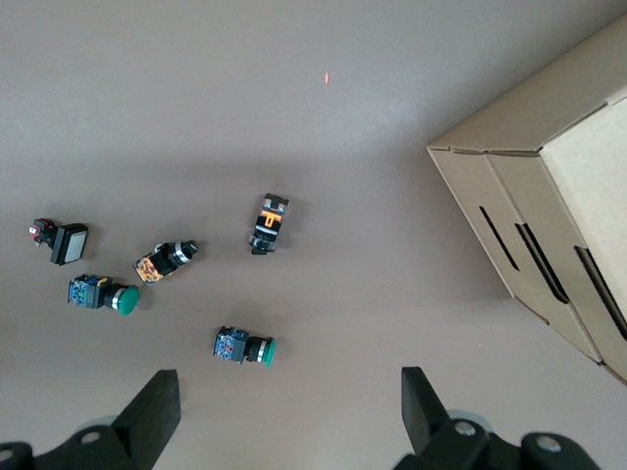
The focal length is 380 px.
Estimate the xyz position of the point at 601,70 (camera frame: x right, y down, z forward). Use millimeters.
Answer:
(216, -125, 284)

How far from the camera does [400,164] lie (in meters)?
0.473

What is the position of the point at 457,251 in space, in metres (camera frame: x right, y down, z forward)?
(0.186, 0.019, 0.500)

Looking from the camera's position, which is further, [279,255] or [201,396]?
[201,396]

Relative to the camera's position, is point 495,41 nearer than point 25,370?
Yes

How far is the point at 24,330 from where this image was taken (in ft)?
1.735

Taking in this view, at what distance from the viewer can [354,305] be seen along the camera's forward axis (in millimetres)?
519

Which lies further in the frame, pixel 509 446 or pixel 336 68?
pixel 336 68

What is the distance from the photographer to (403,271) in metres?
0.507

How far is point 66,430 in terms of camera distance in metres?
0.570

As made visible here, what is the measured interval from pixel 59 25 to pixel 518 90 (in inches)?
20.82

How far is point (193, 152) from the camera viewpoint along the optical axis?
470mm

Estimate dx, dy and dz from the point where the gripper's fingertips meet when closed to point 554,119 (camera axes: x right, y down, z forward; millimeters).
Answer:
(170, -138, 87)

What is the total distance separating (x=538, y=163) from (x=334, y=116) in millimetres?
273

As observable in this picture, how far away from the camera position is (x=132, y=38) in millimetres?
439

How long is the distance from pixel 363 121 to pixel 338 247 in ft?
0.528

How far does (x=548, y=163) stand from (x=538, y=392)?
1.526ft

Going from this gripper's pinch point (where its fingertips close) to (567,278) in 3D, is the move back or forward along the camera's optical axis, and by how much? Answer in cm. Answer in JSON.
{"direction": "forward", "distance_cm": 13.9}

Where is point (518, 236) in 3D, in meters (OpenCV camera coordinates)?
(0.186, 0.000, 0.346)

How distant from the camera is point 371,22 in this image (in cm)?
43.5

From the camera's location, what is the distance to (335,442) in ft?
1.882

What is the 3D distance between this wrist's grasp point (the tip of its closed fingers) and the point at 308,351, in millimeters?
386

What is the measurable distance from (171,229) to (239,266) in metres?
0.100

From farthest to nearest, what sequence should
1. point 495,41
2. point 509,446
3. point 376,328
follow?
1. point 376,328
2. point 495,41
3. point 509,446

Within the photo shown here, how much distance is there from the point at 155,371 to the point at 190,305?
0.396ft

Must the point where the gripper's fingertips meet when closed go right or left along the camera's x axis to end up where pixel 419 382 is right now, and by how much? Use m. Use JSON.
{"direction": "right", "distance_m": 0.047}

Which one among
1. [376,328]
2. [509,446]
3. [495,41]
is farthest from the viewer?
[376,328]
